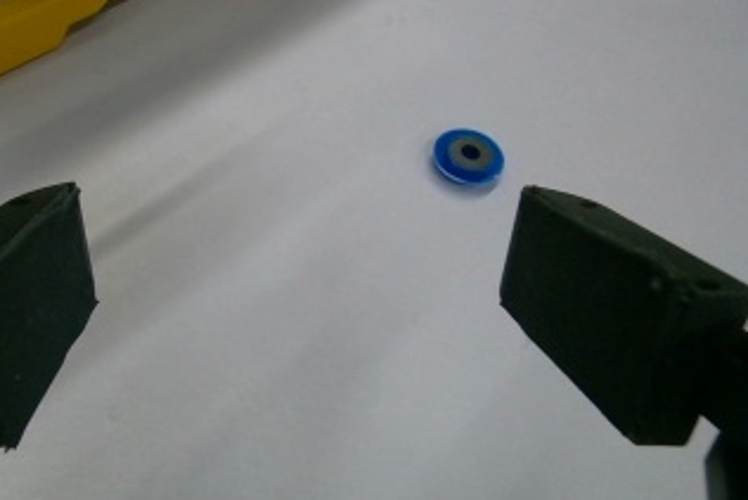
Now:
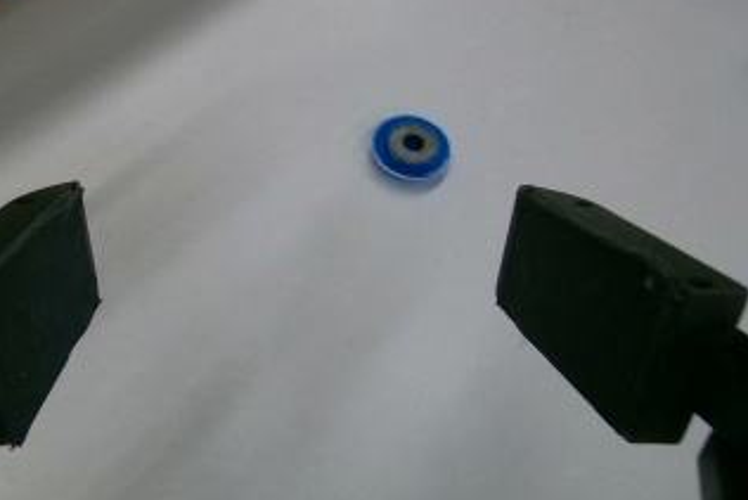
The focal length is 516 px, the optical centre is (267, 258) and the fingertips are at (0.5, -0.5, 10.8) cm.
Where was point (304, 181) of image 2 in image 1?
[371, 182]
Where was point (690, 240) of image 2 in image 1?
[722, 250]
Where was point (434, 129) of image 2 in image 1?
[489, 141]
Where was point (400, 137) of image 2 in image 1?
[459, 147]
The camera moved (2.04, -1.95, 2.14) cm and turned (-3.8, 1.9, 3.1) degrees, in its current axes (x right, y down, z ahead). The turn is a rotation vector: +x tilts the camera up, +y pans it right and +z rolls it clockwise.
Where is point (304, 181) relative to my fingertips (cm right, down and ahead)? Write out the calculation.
Same point in image 1: (371, 182)
Lens distortion: small
Corrected for the turn = (371, 182) rotated by (3.8, -1.9, -3.1) degrees = (349, 142)
Shift in x = 349 - 304 = 45 px
Pixels from centre = 349 - 267 = 82 px
Depth = (focal length * move right - pixels from centre * move ahead) / shift = (516 * 2.04 - 82 * 2.14) / 45 = (1052.64 - 175.48) / 45 = 877.16 / 45 = 19.5 cm
Right of the camera = (x - centre x) * depth / focal length = (304 - 267) * 19.5 / 516 = 1.4 cm
Down from the camera = (y - centre y) * depth / focal length = (181 - 258) * 19.5 / 516 = -2.9 cm
Offset = (right, down, depth) - fingertips = (1.4, -2.9, 19.5) - (0.5, -0.5, 10.8) = (0.9, -2.4, 8.7) cm
If I closed now, would that point be between the fingertips? no
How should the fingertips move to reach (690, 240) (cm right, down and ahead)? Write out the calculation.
Same point in image 1: (722, 250)
Lens distortion: small
Corrected for the turn = (722, 250) rotated by (3.8, -1.9, -3.1) degrees = (693, 193)
Shift in y = 193 - 240 = -47 px
Pixels from centre = 193 - 258 = -65 px
Depth = (focal length * move down - pixels from centre * move ahead) / shift = (516 * (-1.95) - (-65) * 2.14) / (-47) = (-1006.2 - (-139.1)) / (-47) = -867.1 / (-47) = 18.4 cm
Right of the camera ≈ 15.3 cm
Down from the camera ≈ -0.7 cm
Offset = (right, down, depth) - fingertips = (15.3, -0.7, 18.4) - (0.5, -0.5, 10.8) = (14.8, -0.2, 7.6) cm
If I closed now, would that point be between the fingertips? no
